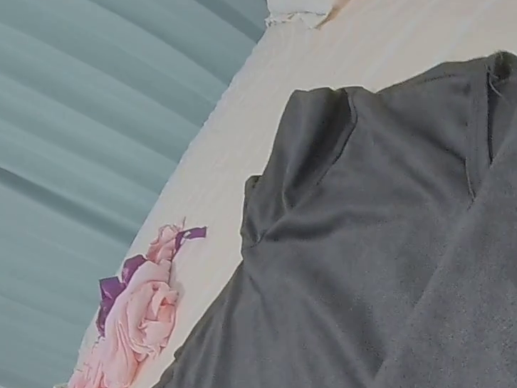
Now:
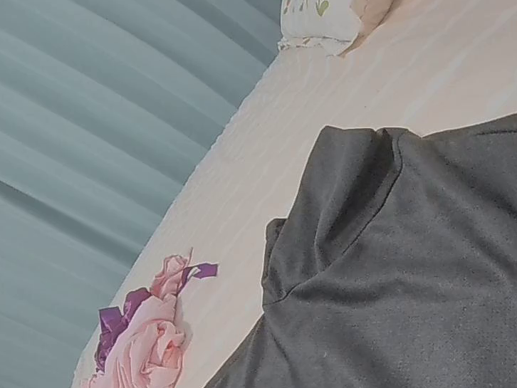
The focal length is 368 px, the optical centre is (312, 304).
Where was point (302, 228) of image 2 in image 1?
[273, 180]
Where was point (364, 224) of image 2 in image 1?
[325, 171]
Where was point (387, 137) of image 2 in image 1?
[344, 95]
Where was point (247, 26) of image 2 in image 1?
[238, 6]
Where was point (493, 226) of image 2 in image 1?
[419, 155]
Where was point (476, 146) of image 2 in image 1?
[413, 93]
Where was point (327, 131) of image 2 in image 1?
[295, 94]
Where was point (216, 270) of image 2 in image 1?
[205, 231]
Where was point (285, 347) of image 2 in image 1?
[257, 282]
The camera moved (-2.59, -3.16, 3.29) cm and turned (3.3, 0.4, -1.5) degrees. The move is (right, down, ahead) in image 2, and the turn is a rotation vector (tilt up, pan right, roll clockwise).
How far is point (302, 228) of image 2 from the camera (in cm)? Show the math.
Match in image 1: (273, 180)
Lens distortion: small
With the camera's turn undone = (273, 180) rotated by (-3.3, -0.4, 1.5) degrees = (274, 202)
Disparity in x = 274 - 302 = -28 px
Pixels from centre = 274 - 312 = -38 px
Depth = (focal length * move right - pixels from centre * move ahead) / disparity = (368 * (-2.59) - (-38) * 3.29) / (-28) = (-953.12 - (-125.02)) / (-28) = -828.1 / (-28) = 29.6 cm
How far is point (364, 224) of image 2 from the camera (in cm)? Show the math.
Match in image 1: (325, 171)
Lens distortion: small
With the camera's turn undone = (325, 171) rotated by (-3.3, -0.4, 1.5) degrees = (325, 195)
Disparity in x = 325 - 364 = -39 px
Pixels from centre = 325 - 312 = 13 px
Depth = (focal length * move right - pixels from centre * move ahead) / disparity = (368 * (-2.59) - 13 * 3.29) / (-39) = (-953.12 - 42.77) / (-39) = -995.89 / (-39) = 25.5 cm
